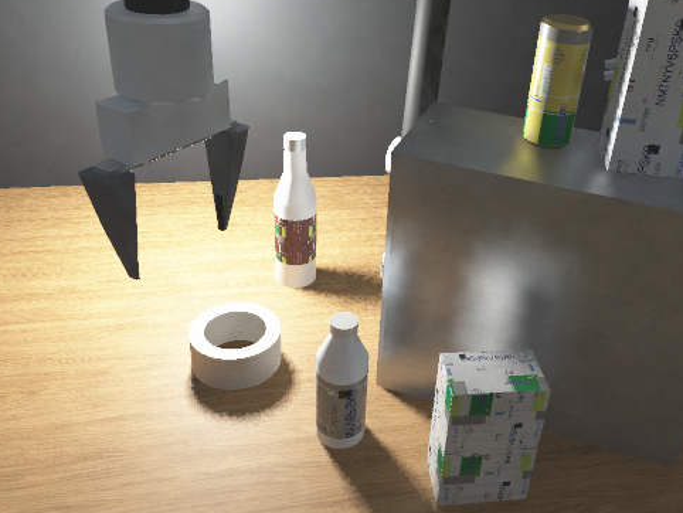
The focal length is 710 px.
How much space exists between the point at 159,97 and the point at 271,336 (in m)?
0.445

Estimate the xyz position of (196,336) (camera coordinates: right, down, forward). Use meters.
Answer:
(-0.176, 0.097, 0.895)

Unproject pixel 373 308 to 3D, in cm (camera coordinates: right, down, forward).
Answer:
(4.7, 7.5, 102.8)

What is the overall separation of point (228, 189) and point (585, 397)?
1.506ft

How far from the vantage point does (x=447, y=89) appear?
1314 millimetres

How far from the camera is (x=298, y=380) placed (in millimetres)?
901

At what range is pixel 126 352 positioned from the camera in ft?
3.092

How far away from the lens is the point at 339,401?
77.0 cm

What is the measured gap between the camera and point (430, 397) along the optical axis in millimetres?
870

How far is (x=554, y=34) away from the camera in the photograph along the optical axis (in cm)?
67.9

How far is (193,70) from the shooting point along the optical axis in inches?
20.00

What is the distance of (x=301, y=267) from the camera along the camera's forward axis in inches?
41.30

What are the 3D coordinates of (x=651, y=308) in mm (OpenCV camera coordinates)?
(315, 53, 695)

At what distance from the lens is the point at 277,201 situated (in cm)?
100.3
